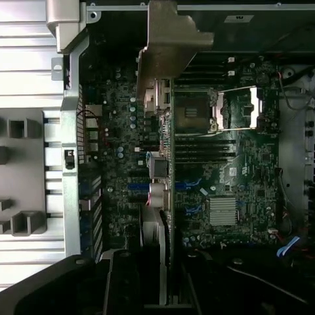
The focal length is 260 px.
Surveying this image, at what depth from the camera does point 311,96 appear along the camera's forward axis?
42.7cm

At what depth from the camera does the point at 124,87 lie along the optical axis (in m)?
0.404

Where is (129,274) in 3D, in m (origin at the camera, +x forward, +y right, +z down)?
(0.090, -0.010, 0.041)

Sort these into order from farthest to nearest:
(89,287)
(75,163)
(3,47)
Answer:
(3,47) > (75,163) > (89,287)

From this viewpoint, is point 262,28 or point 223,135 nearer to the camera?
point 262,28

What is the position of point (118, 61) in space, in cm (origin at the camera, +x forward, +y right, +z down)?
(40.2, -6.0, -15.0)

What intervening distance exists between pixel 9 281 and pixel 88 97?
0.339 metres

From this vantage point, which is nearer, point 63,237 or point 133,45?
point 133,45

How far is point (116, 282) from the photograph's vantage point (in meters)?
0.083

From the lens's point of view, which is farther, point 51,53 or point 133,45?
point 51,53

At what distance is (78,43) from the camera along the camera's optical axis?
268 mm

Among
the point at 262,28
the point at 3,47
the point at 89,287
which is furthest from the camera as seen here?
the point at 3,47

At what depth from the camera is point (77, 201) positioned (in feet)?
0.842

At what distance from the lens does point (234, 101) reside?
420mm

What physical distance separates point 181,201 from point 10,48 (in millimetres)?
375

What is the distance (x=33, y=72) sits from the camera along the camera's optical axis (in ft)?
1.344

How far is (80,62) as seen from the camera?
0.279 meters

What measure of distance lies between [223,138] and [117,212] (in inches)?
8.07

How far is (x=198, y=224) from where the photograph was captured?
42.0 cm

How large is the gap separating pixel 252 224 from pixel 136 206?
0.622 feet

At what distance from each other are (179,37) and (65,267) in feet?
0.313

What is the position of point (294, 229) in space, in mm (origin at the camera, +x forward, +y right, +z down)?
(433, 223, 117)

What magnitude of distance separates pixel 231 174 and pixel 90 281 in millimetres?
358
